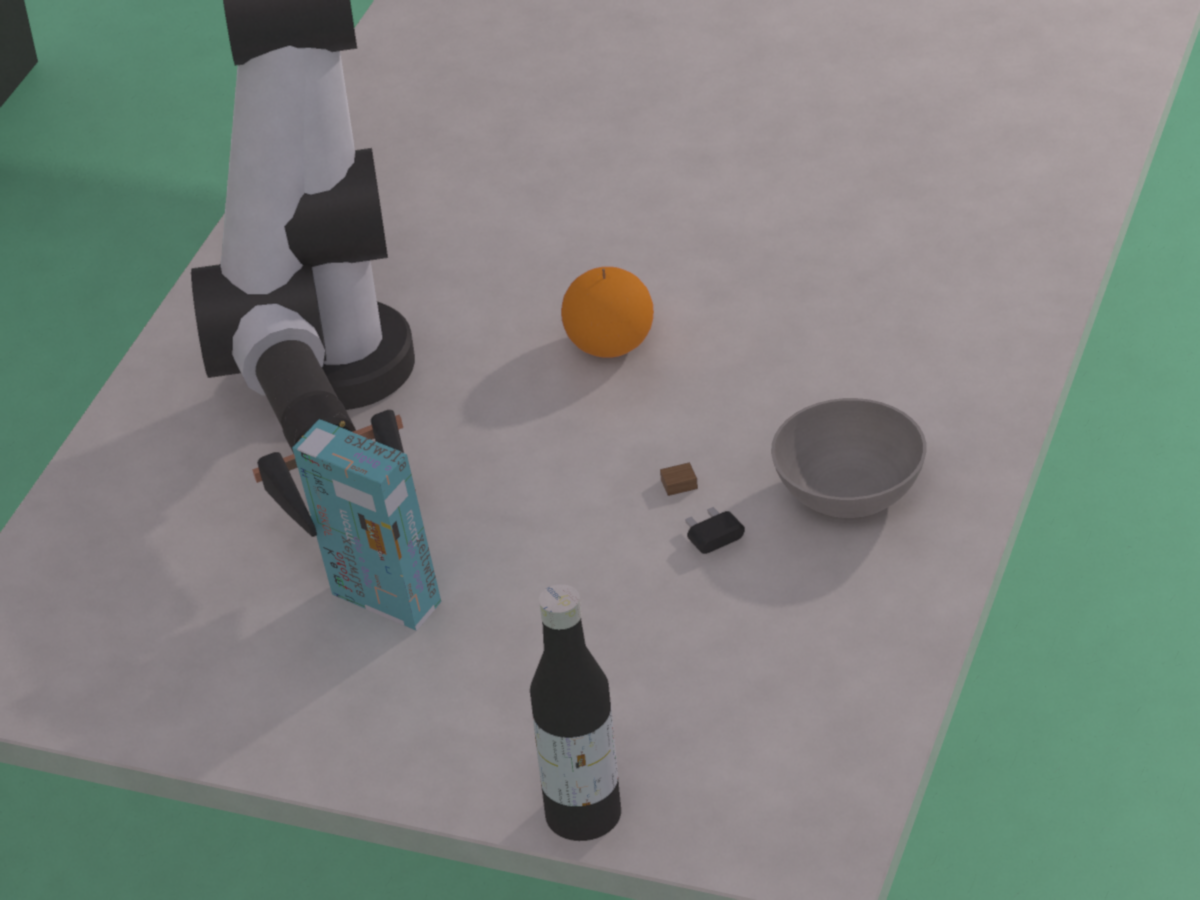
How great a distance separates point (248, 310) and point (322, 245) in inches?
3.38

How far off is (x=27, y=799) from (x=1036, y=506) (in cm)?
128.0

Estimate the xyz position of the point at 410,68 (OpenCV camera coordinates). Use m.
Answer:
(-0.196, -0.394, 3.280)

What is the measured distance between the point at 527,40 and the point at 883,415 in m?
0.755

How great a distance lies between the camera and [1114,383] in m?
4.113

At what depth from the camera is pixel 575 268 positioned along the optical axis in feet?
9.855

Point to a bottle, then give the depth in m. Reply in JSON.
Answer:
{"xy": [573, 725], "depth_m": 2.371}

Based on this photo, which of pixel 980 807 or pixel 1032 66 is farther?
pixel 980 807

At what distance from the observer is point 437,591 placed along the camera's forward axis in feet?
8.702

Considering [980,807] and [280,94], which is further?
[980,807]

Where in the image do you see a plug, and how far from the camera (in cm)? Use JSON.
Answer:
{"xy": [714, 531], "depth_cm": 268.5}

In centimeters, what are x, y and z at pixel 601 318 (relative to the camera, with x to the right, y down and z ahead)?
(0.1, -11.8, 284.7)

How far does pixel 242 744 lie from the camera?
100.79 inches

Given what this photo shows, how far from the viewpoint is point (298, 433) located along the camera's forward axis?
2670 millimetres

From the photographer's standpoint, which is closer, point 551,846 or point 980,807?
point 551,846

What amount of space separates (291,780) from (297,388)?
0.360m

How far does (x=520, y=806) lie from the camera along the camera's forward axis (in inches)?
97.90

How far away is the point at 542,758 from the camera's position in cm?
241.3

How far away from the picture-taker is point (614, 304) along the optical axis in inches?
112.07
